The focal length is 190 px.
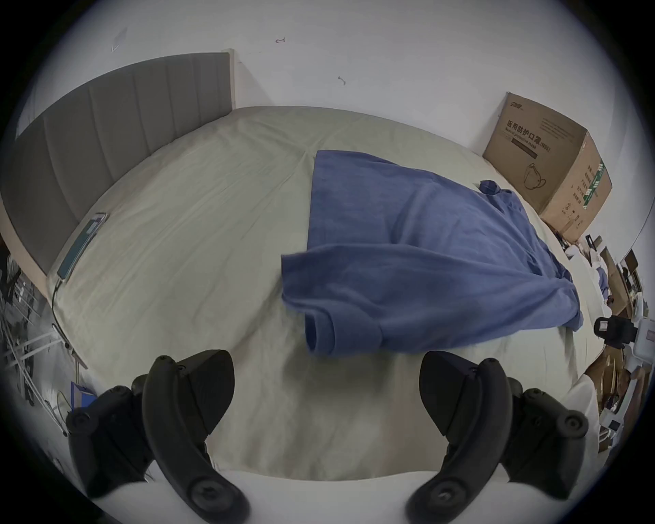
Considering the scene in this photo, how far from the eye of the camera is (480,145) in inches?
31.36

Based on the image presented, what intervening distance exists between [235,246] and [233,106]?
112.3cm

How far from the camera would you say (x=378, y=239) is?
0.735 ft

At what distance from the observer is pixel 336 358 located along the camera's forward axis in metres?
0.140

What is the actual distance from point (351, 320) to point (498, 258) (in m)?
0.289

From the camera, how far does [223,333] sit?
5.45 inches

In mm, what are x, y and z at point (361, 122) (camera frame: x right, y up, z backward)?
(129, 541, -616)

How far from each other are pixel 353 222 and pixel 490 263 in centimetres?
22.0

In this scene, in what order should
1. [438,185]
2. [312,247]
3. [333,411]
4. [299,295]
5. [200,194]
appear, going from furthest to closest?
[438,185] → [200,194] → [312,247] → [299,295] → [333,411]

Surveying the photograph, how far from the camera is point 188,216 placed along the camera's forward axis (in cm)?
21.7

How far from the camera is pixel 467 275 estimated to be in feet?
0.637

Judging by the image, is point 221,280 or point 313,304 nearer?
point 313,304

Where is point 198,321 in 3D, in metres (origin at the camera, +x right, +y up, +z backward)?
(-0.113, -0.051, -0.140)

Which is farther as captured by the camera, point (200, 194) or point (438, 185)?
point (438, 185)

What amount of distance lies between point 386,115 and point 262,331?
3.711 feet

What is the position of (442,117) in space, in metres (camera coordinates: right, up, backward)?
(0.627, 0.800, -0.742)

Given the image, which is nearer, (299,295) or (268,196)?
(299,295)

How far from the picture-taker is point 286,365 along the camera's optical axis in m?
0.131

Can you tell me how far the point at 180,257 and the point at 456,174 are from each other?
0.630m

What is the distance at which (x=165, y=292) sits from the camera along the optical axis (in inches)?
5.90

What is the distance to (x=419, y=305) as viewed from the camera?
0.542 ft

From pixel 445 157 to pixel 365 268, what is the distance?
0.602 m

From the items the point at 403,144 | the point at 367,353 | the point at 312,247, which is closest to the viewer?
the point at 367,353
